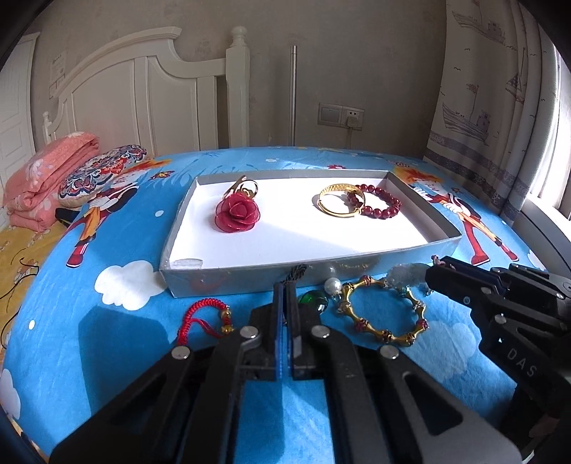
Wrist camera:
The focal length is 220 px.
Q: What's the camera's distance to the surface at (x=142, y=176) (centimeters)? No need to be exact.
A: Its depth is about 34cm.
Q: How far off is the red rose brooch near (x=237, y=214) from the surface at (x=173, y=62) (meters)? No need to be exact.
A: 0.83m or so.
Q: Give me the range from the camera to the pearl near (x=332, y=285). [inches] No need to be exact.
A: 6in or so.
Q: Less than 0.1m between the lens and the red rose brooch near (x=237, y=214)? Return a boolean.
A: false
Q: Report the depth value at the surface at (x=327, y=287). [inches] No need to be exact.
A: The depth is 6in.
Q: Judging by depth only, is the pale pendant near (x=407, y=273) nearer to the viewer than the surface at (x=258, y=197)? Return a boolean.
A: true
